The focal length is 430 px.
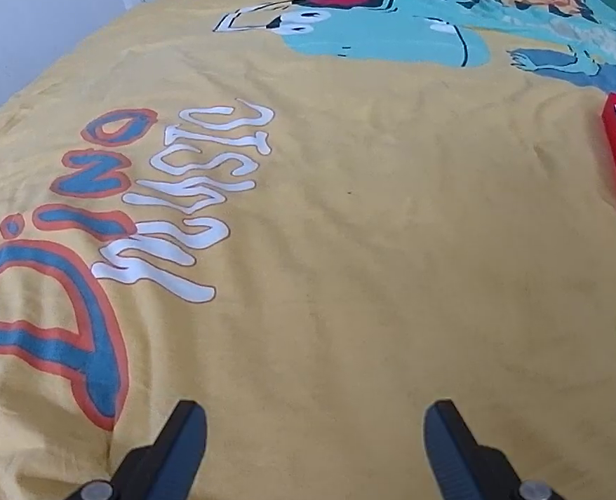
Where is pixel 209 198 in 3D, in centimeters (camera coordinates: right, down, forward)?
(-8.3, -4.4, 35.8)

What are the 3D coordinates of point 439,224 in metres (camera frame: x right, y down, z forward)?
(0.103, -0.022, 0.328)

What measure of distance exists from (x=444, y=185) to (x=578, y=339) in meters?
0.175

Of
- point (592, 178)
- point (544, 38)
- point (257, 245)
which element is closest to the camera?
point (257, 245)

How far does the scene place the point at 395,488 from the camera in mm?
192

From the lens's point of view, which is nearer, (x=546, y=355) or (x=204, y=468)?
(x=204, y=468)

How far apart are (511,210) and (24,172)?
0.539 metres

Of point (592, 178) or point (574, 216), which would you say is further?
point (592, 178)

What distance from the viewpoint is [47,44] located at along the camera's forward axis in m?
1.534

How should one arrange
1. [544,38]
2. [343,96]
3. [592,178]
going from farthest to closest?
[544,38], [343,96], [592,178]

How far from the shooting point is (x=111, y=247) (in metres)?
0.318

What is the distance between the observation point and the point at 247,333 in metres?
0.264

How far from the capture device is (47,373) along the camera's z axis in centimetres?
24.6

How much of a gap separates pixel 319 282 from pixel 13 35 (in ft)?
6.075

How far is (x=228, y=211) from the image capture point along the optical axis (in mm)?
345

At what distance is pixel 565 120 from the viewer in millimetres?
429

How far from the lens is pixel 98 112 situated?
0.520 m

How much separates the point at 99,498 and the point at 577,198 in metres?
0.412

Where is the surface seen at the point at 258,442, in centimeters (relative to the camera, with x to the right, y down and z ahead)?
(-2.7, 10.3, 21.4)

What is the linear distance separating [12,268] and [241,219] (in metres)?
0.217

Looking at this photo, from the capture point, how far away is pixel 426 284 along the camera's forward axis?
0.937 feet

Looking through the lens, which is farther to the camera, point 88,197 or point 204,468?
point 88,197

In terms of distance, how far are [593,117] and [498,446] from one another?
0.440 m
